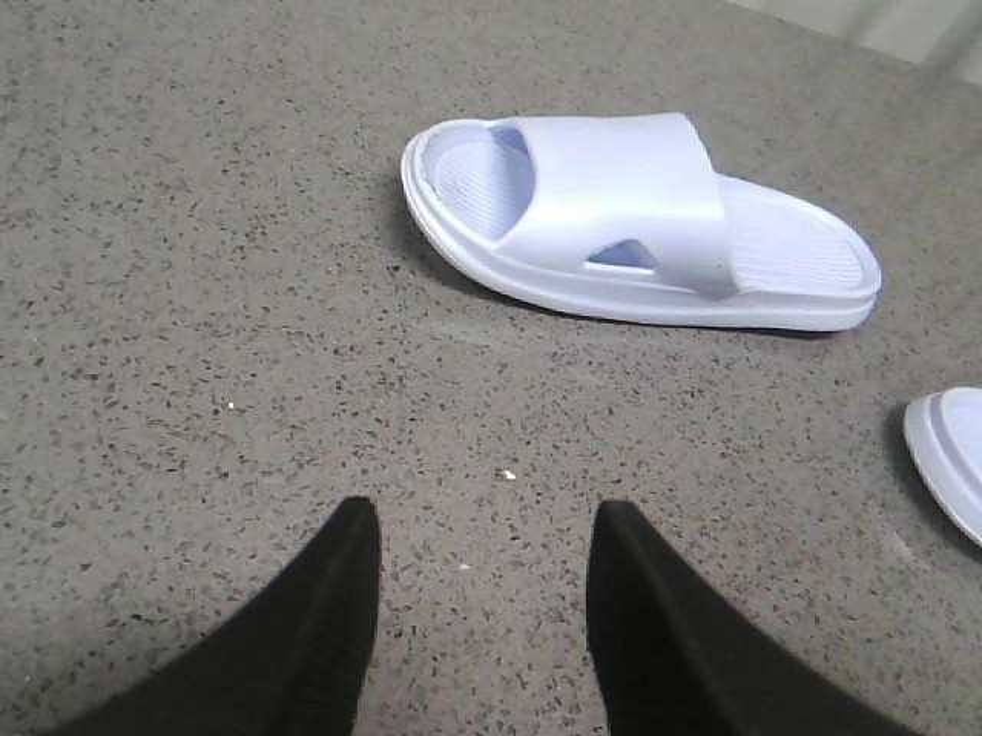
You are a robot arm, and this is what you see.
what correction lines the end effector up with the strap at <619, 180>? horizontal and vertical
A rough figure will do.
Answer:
5 centimetres to the right; 3 centimetres up
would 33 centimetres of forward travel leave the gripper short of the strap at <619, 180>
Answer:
no
